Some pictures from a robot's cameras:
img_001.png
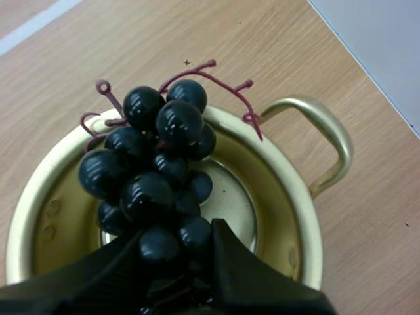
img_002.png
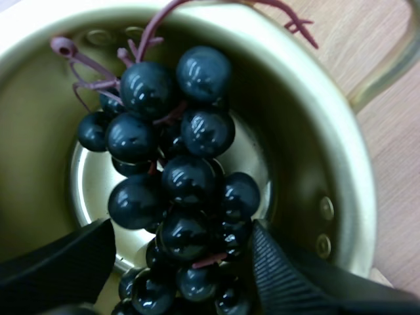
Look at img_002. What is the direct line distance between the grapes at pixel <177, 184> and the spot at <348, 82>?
Roughly 12.1 centimetres

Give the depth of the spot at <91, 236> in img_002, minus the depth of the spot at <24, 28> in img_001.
-12.2 centimetres

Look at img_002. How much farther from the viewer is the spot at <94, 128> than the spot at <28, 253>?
Roughly 3.4 centimetres

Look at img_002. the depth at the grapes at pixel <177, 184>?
Roughly 9.0 centimetres

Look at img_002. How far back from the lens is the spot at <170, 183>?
Roughly 9.0 centimetres

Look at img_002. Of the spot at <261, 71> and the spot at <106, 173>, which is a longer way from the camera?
The spot at <106, 173>

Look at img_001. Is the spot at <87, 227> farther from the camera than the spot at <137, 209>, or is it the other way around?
The spot at <87, 227>

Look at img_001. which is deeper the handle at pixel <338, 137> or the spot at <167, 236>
The handle at pixel <338, 137>

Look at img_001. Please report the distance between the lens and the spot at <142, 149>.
Roughly 11.3 centimetres

